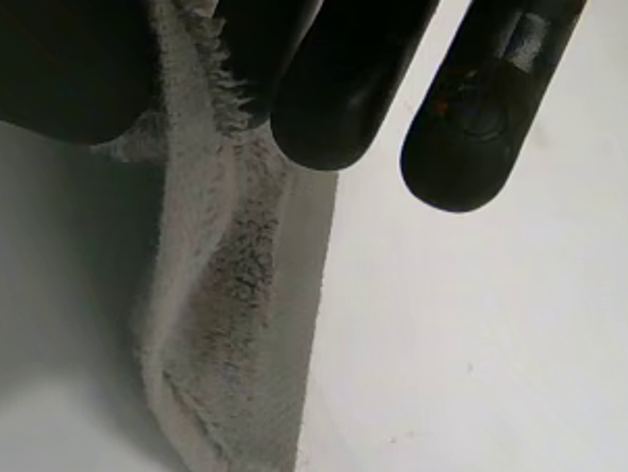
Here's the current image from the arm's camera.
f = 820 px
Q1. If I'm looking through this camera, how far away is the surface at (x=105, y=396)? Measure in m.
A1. Approximately 0.158 meters.

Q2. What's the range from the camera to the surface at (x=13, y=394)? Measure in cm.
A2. Somewhere near 14.4 centimeters.

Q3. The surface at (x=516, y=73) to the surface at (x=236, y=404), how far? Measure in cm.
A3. My estimate is 9.1 centimeters.

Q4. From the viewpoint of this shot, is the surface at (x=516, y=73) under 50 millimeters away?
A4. nope

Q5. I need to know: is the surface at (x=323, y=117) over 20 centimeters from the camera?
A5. nope

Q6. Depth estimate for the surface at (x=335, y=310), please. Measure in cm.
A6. Somewhere near 21.9 centimeters.

